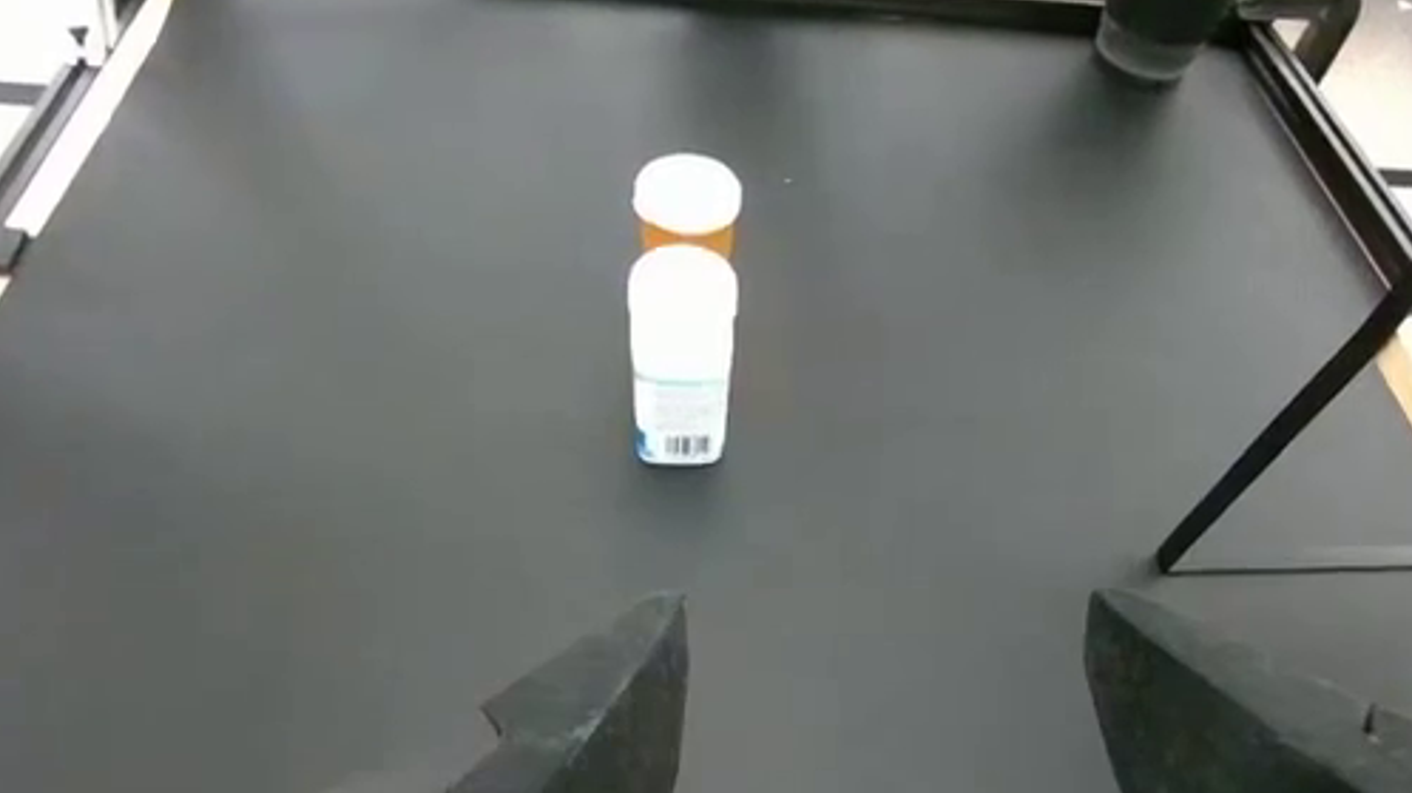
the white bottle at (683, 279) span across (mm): 37
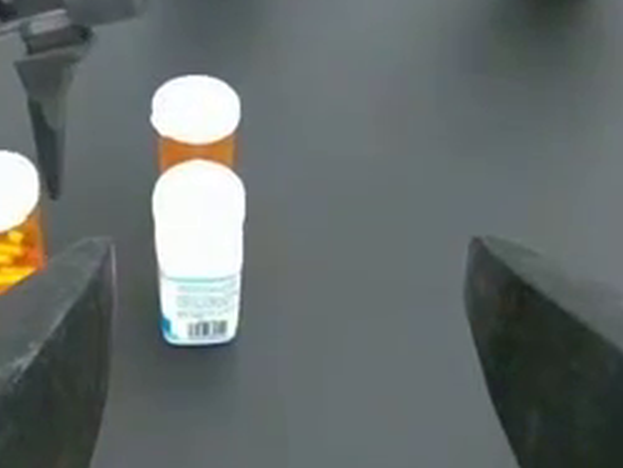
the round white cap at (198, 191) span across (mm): 39
